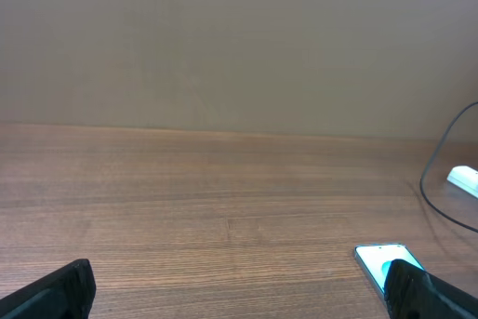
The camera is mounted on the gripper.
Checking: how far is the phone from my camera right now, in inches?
13.6 inches
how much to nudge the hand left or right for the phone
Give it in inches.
Right by 6.0 inches
